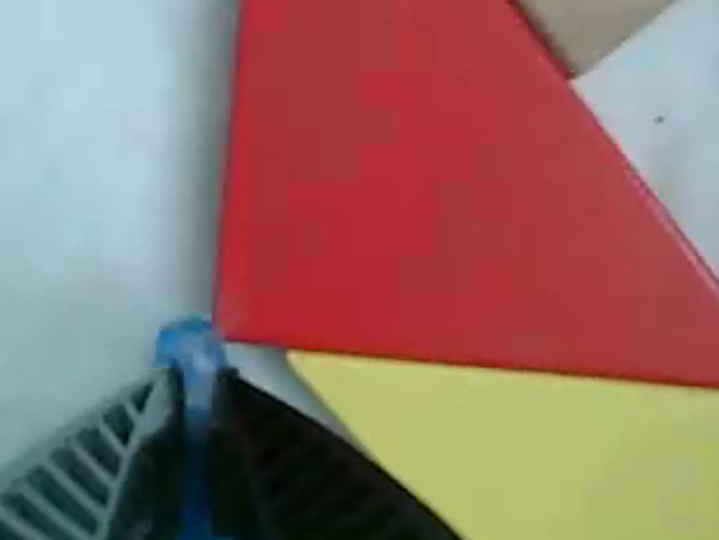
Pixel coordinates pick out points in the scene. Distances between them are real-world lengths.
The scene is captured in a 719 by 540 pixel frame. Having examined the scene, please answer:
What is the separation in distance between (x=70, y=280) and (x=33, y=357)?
0.037ft

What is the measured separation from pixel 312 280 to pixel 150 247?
21 mm

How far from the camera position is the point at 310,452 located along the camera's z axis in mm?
110

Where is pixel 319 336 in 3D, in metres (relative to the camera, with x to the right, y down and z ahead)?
(-0.005, 0.008, 0.120)

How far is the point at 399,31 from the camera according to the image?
110mm

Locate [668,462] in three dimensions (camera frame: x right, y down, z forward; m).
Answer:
(0.035, 0.022, 0.127)

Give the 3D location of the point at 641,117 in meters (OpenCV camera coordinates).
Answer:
(0.032, -0.017, 0.123)

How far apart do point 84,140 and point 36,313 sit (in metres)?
0.023

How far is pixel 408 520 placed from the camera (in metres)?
0.101

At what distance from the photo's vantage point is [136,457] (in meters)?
0.107

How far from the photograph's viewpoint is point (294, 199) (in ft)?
0.376

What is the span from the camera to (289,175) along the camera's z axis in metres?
0.114

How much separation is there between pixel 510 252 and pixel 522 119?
1.5 cm

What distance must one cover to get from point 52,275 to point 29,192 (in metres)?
0.011

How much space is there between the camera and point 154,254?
12.5 centimetres

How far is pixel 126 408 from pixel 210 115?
35 mm

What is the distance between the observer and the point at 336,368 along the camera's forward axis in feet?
0.395

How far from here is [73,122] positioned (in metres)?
0.119
